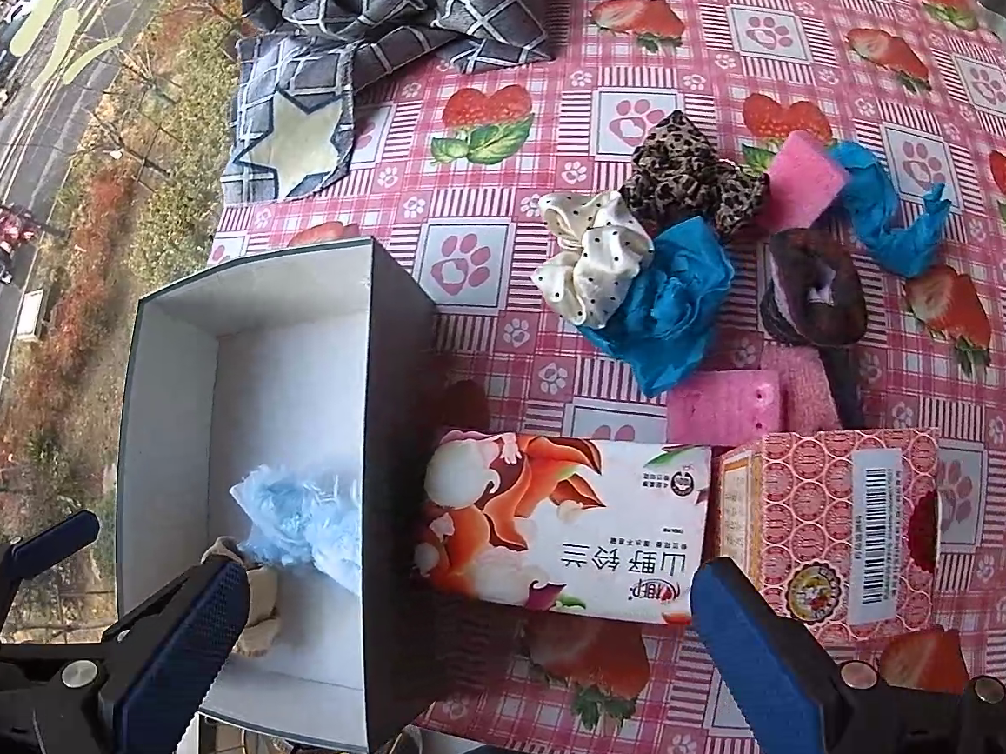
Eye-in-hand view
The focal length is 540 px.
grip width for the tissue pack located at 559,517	9.3 cm
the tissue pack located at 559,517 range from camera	26.9 cm
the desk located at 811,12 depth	31.1 cm
